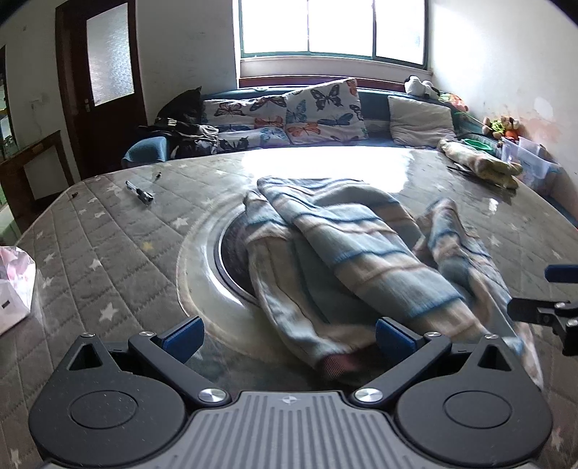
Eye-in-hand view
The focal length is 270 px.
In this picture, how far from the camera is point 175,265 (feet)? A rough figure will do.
~1 ft

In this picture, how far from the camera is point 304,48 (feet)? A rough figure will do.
~7 ft

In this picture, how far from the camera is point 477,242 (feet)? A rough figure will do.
~1 ft

